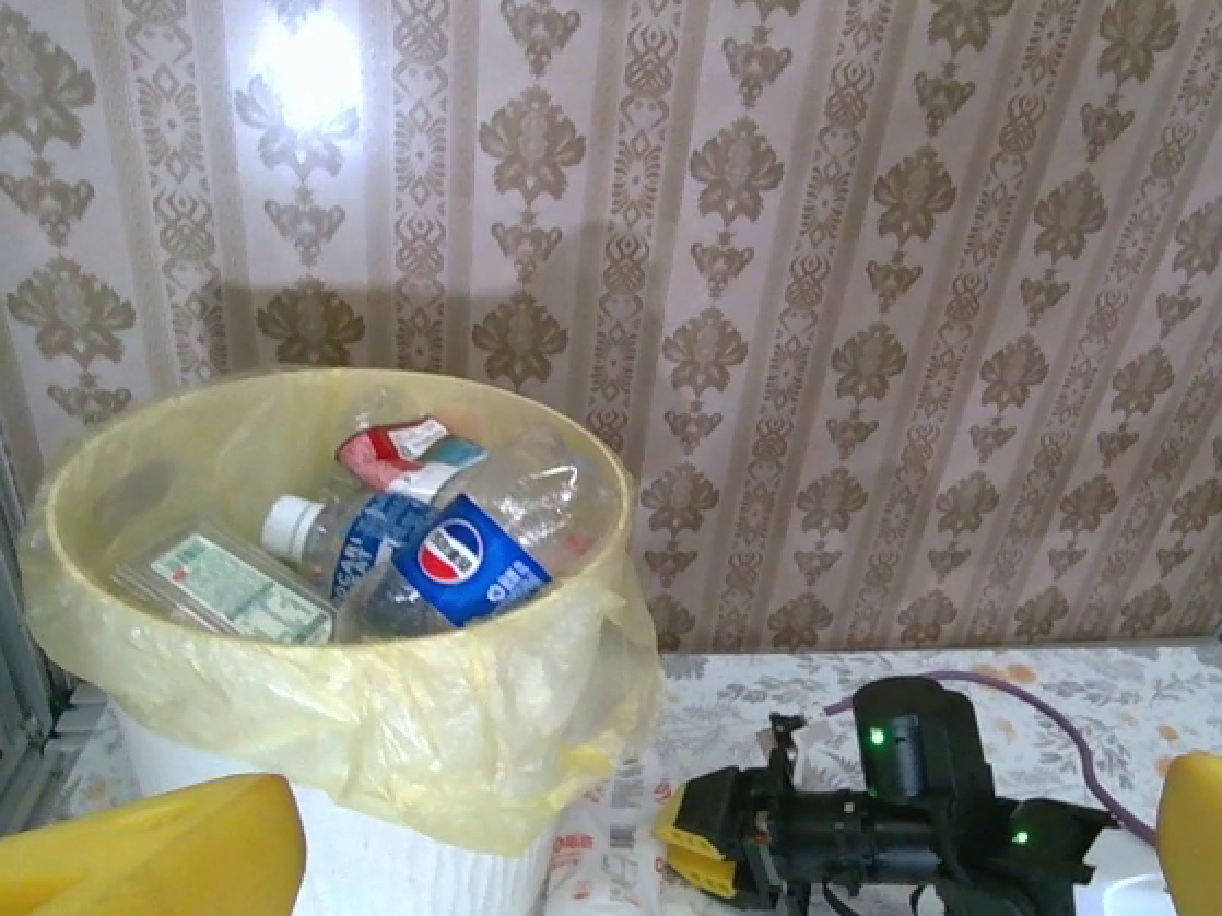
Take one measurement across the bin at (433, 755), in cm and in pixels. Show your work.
Real size: about 32.9 cm
Edges: (224, 381), (538, 891)
Size in pixels = sqrt((538 - 224)^2 + (891 - 381)^2) = 599 px
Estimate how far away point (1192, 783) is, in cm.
8.6
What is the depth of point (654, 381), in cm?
66.8
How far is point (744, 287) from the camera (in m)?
0.645
